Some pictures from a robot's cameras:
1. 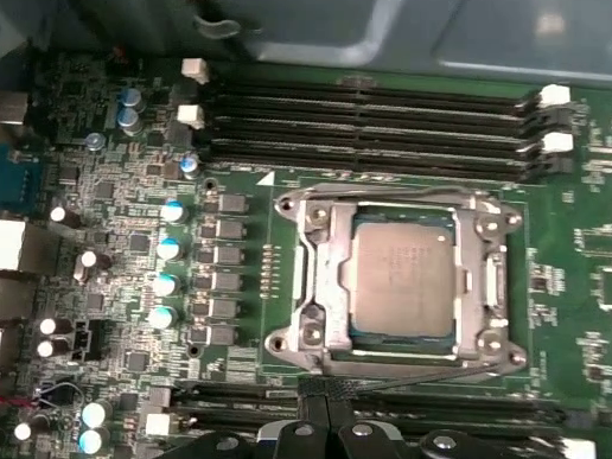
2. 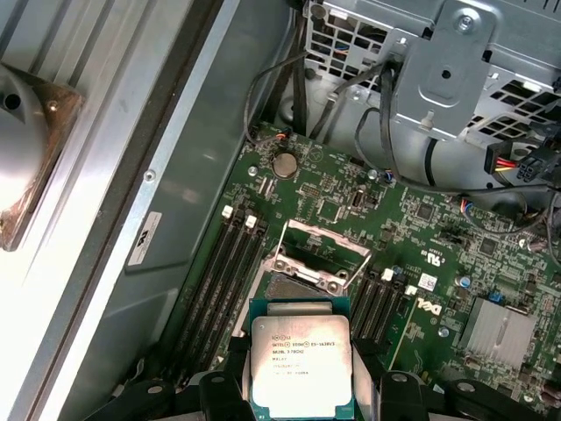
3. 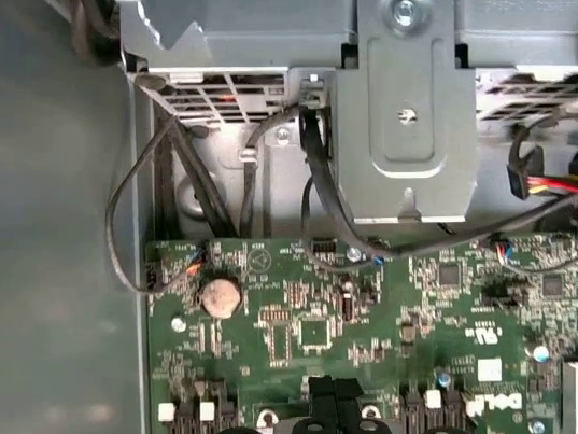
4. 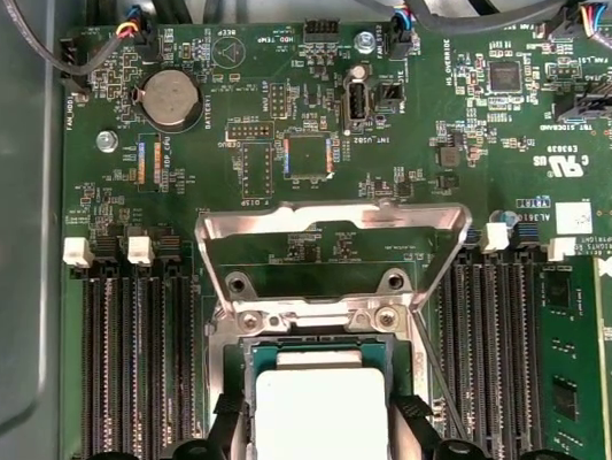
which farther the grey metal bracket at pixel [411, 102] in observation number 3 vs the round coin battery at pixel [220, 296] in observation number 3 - the round coin battery
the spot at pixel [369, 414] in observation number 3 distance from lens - 227 millimetres
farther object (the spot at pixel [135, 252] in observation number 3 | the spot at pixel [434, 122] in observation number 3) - the spot at pixel [135, 252] in observation number 3
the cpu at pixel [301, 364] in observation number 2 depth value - 143 millimetres
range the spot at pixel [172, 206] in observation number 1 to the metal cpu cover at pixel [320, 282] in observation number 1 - 65 millimetres
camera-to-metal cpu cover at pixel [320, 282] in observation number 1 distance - 184 millimetres
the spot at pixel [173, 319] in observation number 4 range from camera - 156 millimetres
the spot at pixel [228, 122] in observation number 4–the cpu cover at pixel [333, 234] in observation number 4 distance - 56 millimetres
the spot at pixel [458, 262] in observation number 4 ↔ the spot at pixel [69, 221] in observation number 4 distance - 140 millimetres
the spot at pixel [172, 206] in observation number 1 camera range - 182 millimetres
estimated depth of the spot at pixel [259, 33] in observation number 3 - 147 millimetres
